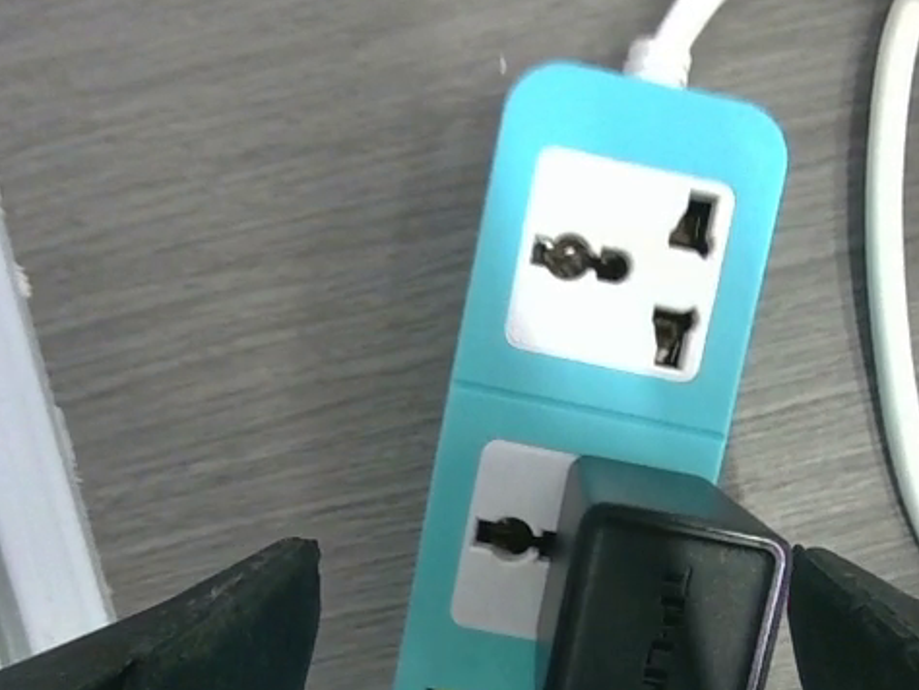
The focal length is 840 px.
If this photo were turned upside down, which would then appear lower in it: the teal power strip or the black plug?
the teal power strip
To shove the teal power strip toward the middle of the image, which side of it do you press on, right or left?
right
